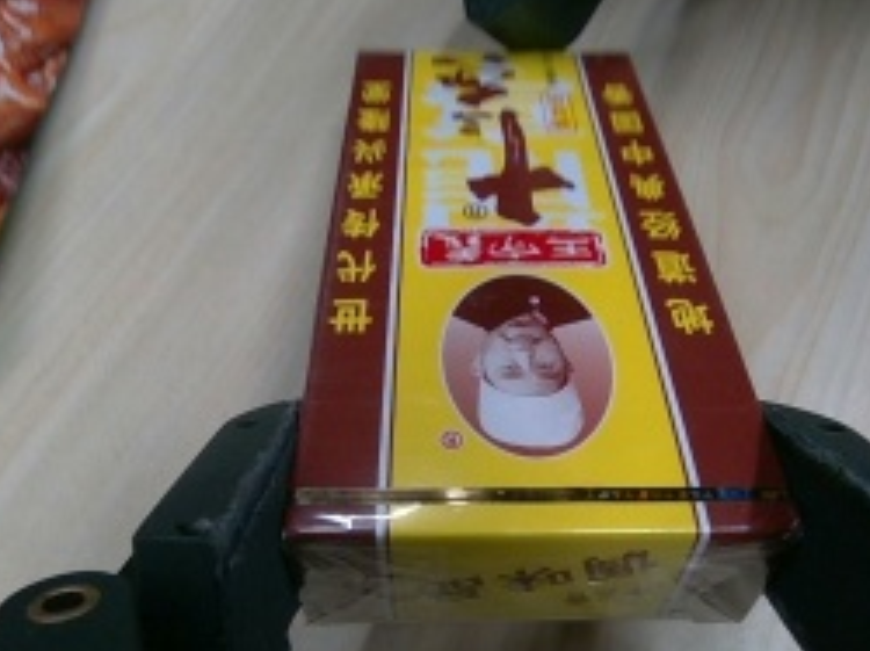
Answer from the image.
From where this photo was taken, how far away is the box seen at (537, 471)?
1. 4.0 centimeters 2. 14.8 centimeters 3. 7.7 centimeters 4. 2.1 centimeters
Answer: 3
Width of the box seen at (537, 471) please.
1. 4.9 centimeters 2. 2.7 centimeters
Answer: 1
